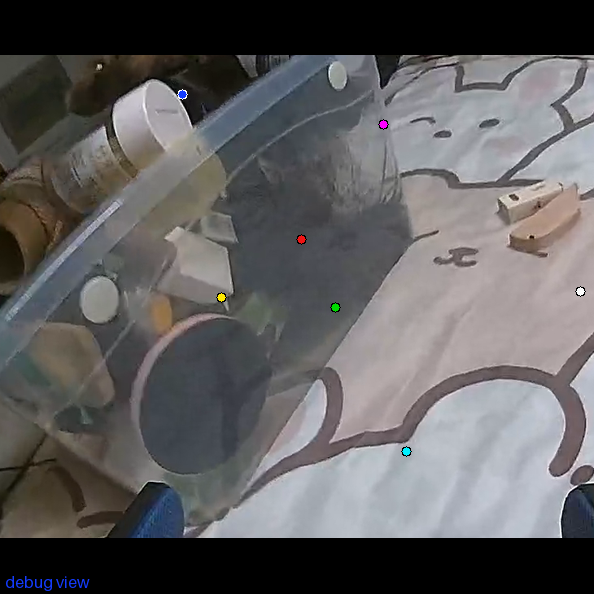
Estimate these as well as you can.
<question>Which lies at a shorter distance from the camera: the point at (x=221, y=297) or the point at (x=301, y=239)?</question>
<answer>The point at (x=221, y=297)</answer>
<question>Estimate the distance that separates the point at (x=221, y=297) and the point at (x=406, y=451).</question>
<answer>137 mm</answer>
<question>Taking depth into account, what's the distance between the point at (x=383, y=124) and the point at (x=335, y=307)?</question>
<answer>148 mm</answer>
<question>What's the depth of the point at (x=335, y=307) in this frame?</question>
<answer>364 mm</answer>
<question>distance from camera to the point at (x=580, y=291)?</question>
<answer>305 mm</answer>
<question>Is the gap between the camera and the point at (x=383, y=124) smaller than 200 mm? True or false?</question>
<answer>False</answer>
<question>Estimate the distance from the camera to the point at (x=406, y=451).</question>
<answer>273 mm</answer>
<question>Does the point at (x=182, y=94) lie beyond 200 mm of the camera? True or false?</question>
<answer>True</answer>
